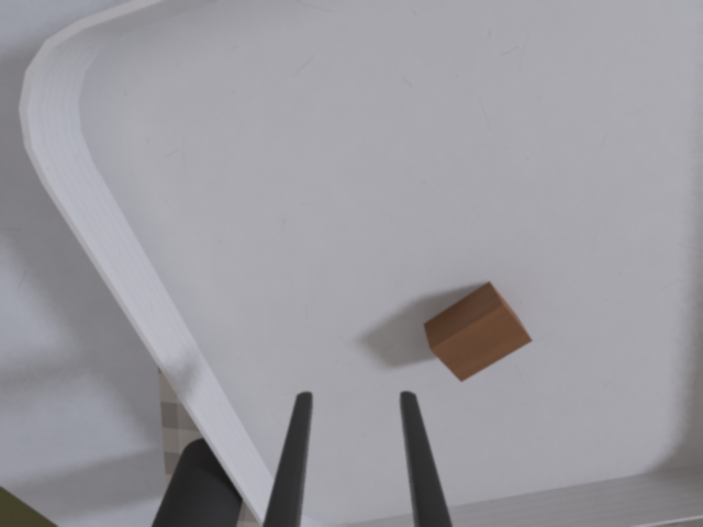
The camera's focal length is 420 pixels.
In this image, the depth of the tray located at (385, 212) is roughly 15.3 cm.
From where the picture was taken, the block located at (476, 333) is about 15.7 cm away.
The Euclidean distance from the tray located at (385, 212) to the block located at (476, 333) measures 5.6 cm.
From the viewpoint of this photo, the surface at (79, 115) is 13.7 cm away.
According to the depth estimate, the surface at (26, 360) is 18.9 cm from the camera.
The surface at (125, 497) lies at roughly 23.4 cm from the camera.
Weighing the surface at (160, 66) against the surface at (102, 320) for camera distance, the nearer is the surface at (160, 66).
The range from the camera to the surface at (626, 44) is 12.8 cm.
